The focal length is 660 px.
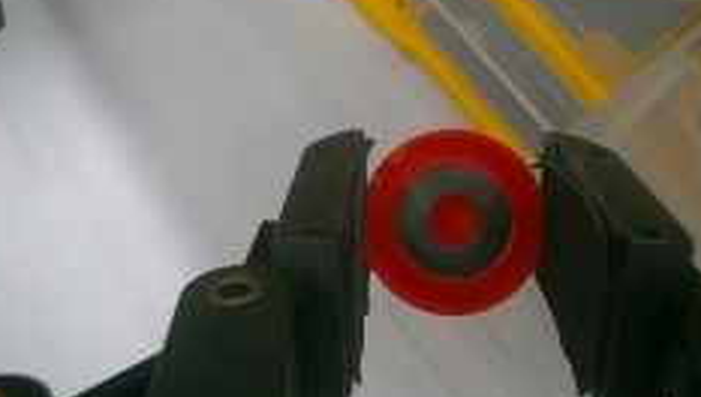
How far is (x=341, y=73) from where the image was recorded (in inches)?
13.59

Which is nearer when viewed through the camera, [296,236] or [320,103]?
[296,236]

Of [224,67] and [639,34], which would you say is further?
[224,67]

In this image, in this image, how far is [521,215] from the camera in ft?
0.279

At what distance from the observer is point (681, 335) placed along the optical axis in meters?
0.070

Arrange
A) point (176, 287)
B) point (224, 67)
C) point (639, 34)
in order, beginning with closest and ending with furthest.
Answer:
1. point (639, 34)
2. point (176, 287)
3. point (224, 67)

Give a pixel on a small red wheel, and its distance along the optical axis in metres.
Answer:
[452, 221], 0.085 metres

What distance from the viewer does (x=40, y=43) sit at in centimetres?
35.8

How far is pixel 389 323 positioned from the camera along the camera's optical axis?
12.37 inches

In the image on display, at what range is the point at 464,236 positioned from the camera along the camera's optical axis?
85mm

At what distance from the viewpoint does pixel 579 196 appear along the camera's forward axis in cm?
8.0

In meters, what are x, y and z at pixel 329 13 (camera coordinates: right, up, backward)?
(-0.011, 0.101, -0.354)

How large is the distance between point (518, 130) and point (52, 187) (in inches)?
9.10

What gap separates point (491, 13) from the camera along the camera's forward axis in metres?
0.234

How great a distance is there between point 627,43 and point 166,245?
23.3 cm

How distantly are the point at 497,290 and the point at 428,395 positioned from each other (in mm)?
233

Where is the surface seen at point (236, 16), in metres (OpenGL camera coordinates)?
(-0.061, 0.099, -0.356)

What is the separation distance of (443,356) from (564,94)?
0.145 meters
